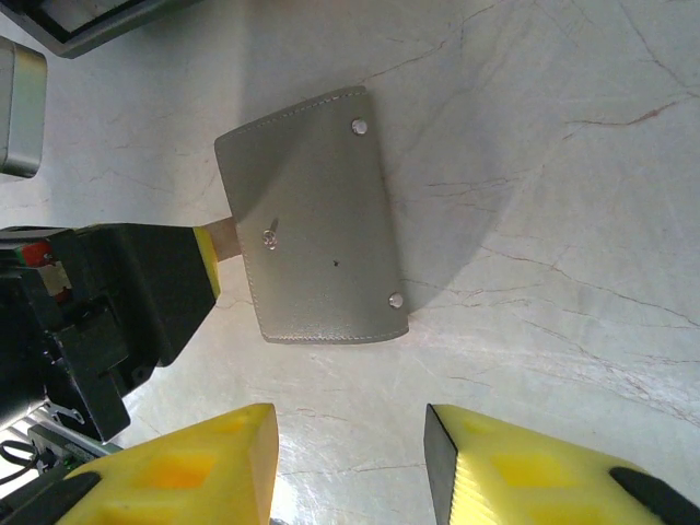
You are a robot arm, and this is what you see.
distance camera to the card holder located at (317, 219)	7.3 in.
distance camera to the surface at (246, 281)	9.5 in.
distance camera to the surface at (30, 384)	5.4 in.
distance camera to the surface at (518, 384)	6.9 in.
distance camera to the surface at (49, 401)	5.7 in.
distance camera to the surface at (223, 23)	8.1 in.
